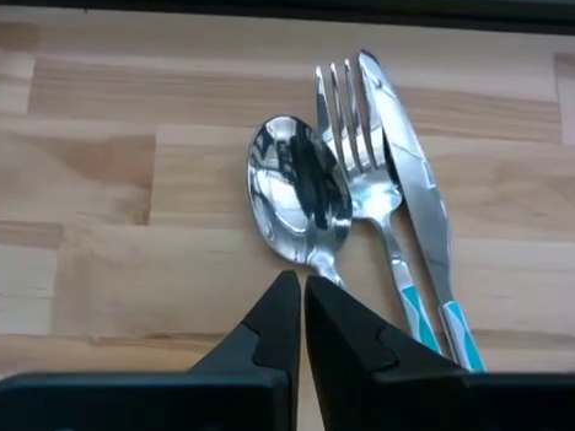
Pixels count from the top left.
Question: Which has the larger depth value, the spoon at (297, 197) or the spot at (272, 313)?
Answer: The spoon at (297, 197), I'd say.

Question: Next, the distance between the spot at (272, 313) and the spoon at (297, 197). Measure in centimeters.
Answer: They're about 7.9 centimeters apart.

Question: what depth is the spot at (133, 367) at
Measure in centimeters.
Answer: 14.5 centimeters, roughly.

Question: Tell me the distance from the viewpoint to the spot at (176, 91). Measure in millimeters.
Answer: Around 166 millimeters.

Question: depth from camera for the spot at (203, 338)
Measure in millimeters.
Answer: The depth is 149 millimeters.

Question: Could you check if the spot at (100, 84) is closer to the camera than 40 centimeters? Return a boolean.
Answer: True

